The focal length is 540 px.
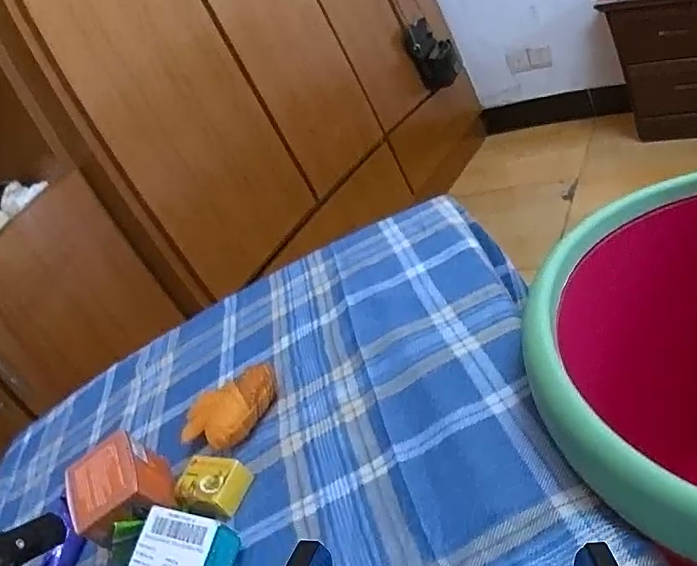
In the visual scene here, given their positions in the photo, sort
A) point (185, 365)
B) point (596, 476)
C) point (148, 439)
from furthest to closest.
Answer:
point (185, 365)
point (148, 439)
point (596, 476)

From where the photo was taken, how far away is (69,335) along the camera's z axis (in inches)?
33.89

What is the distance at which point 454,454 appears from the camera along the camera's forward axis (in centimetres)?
21.5

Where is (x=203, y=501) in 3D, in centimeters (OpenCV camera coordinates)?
(-7.8, 10.6, 25.3)

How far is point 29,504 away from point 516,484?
0.438 m

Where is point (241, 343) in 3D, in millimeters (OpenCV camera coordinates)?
(-82, 44, 406)

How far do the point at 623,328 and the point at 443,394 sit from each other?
0.373 ft

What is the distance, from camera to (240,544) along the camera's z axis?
0.234m

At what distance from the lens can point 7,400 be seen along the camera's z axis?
2.745 feet

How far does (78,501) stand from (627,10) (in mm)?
1774

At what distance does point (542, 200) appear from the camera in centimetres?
155.9

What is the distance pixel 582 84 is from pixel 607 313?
1.997m

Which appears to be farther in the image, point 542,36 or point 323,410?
point 542,36

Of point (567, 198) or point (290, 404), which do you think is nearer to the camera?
point (290, 404)

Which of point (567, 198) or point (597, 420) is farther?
point (567, 198)

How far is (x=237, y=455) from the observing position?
294 millimetres

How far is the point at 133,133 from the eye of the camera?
0.906 metres

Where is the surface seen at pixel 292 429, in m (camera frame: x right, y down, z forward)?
(-0.032, 0.079, 0.287)

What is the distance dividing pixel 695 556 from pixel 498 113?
2.234 metres

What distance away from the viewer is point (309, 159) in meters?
1.280

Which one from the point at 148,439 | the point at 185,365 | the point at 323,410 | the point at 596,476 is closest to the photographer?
the point at 596,476

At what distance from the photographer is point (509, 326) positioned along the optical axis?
10.57 inches

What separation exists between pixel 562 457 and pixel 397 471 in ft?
0.242
